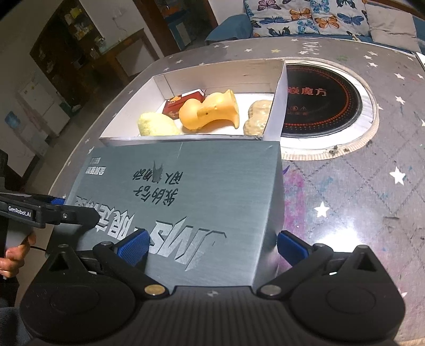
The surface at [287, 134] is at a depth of 24 cm.
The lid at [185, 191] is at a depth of 14 cm.
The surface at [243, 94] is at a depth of 32 cm.
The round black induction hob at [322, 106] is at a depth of 25 cm.
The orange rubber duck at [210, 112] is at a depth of 26 cm.
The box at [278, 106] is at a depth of 20 cm.
